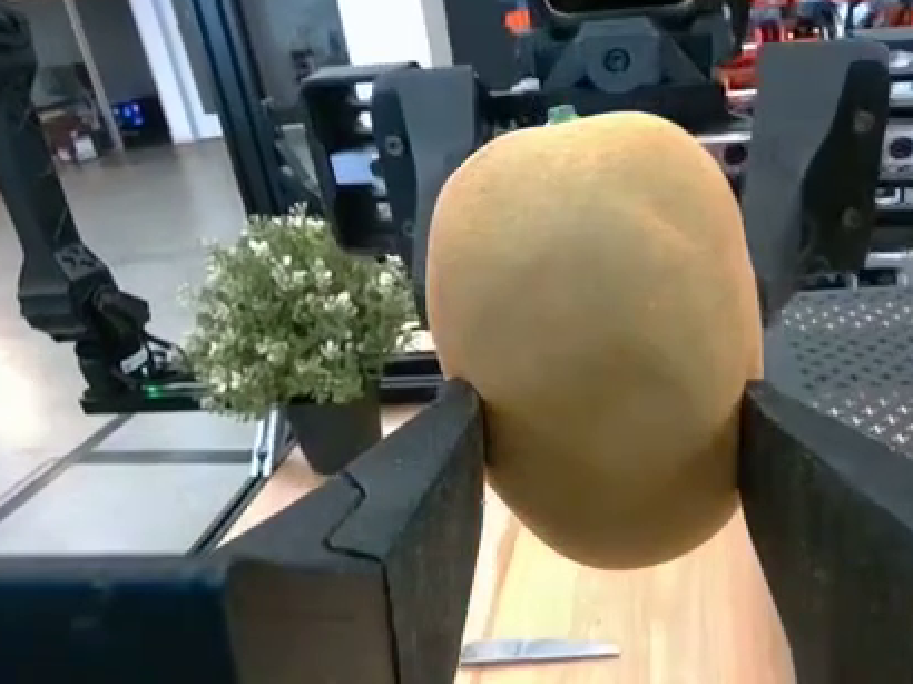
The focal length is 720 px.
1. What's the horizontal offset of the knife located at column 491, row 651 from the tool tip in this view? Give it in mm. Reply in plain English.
Centering the tool tip on the knife located at column 491, row 651 calls for a sideways translation of 36 mm left.
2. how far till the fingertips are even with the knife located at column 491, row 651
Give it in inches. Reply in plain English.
Depth-wise, along the approach, the knife located at column 491, row 651 lies in front of the fingers by 8.6 in.
